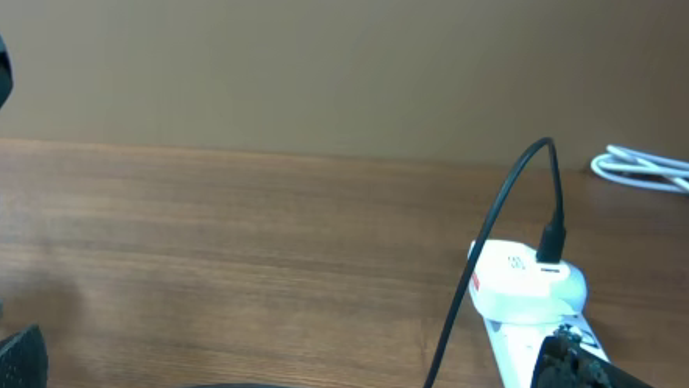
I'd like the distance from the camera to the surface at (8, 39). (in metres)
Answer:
Approximately 0.564 metres.
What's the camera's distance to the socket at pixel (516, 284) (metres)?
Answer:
Approximately 0.344 metres.
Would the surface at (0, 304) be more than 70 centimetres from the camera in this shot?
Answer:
No.
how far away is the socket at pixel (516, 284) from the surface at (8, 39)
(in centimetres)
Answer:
Approximately 61.4 centimetres.
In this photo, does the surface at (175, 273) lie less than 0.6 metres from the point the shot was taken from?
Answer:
Yes.
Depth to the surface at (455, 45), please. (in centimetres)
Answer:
Approximately 58.3 centimetres.
